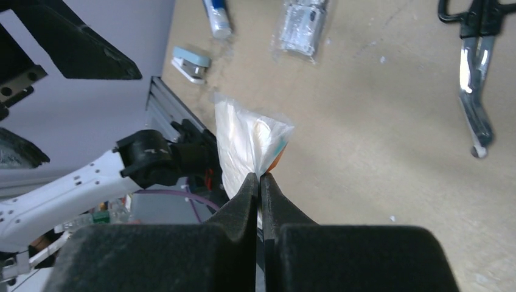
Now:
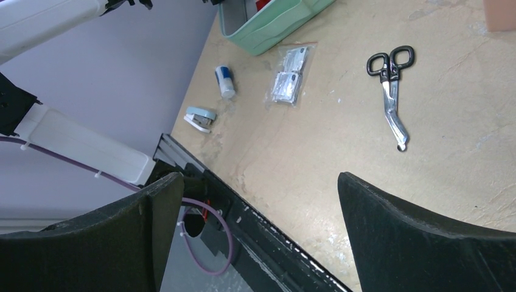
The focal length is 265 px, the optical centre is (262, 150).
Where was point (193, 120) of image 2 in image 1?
[183, 67]
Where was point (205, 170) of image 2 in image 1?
[205, 130]
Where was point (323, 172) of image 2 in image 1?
[351, 162]
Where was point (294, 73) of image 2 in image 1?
[314, 9]
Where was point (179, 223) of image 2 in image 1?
[183, 187]
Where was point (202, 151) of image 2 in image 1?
[199, 105]
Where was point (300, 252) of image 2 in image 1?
hidden
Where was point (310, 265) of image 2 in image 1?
hidden
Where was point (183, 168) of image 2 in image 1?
[180, 123]
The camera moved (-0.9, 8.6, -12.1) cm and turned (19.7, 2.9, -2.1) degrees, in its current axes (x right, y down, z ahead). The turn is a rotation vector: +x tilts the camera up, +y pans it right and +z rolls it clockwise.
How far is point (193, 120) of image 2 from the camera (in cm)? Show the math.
In image 1: (183, 67)
Lens distortion: small
With the camera's turn undone = (183, 67) rotated by (-19.7, -2.9, 2.1) degrees = (174, 157)
Parallax in y = 157 - 120 = 37 px
Pixels from centre = 157 - 150 = 7 px
Depth = (focal length * move down - pixels from centre * move ahead) / parallax = (265 * 8.6 - 7 * (-12.1)) / 37 = (2279 - (-84.7)) / 37 = 2363.7 / 37 = 63.9 cm
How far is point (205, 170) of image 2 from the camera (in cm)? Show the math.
In image 1: (205, 130)
Lens distortion: small
With the camera's turn undone = (205, 130) rotated by (-19.7, -2.9, 2.1) degrees = (188, 221)
Parallax in y = 221 - 170 = 51 px
Pixels from centre = 221 - 150 = 71 px
Depth = (focal length * move down - pixels from centre * move ahead) / parallax = (265 * 8.6 - 71 * (-12.1)) / 51 = (2279 - (-859.1)) / 51 = 3138.1 / 51 = 61.5 cm
